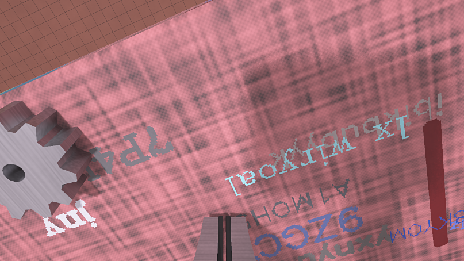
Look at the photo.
**can u tell if the gear is left or right of gripper**
left

**find the forward offset of the spot at (387, 103) from the fingertips along the approach axis
Report lengths in centimeters.**
about 0.6 cm

**How far do the arm's fingertips sit from the spot at (344, 177), in centimeters?**
about 4.6 cm

**If I'm looking through this camera, how far away is the gear, in centimeters?**
about 8.0 cm

**How far is the spot at (387, 103) laterally from where the fingertips are, in centimeters?**
right by 4.9 cm

